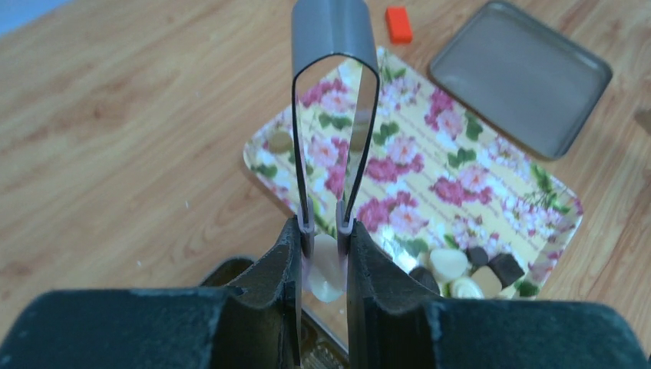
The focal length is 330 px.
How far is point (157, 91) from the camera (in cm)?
35.5
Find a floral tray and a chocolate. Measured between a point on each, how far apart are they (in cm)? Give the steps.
Floral tray: at (457, 192), depth ~ 34.0 cm
Chocolate: at (503, 264), depth ~ 30.6 cm
Gap across the image ~ 7.3 cm
Depth gap = 34.0 - 30.6 = 3.4 cm
Distance = sqrt(gap across the image**2 + depth gap**2) = sqrt(7.3**2 + 3.4**2) = 8.1 cm
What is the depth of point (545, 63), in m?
0.42
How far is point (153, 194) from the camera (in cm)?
31.4
